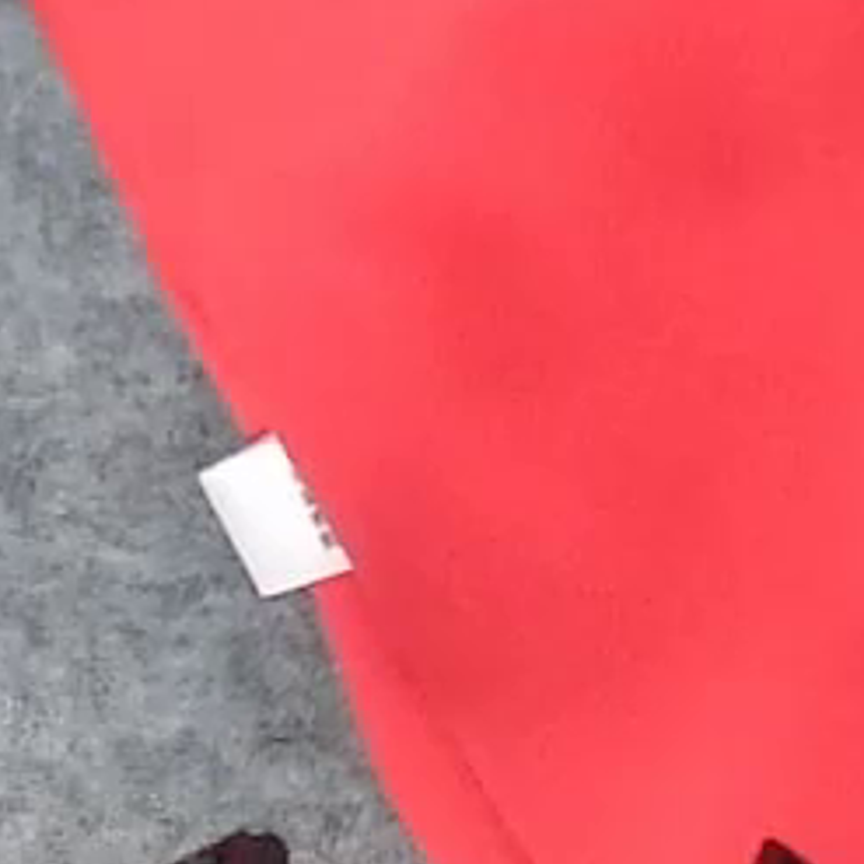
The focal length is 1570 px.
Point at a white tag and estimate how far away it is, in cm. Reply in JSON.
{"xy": [274, 519], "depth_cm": 15.0}
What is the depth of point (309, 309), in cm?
14.1
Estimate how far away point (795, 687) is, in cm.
14.9
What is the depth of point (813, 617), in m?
0.147
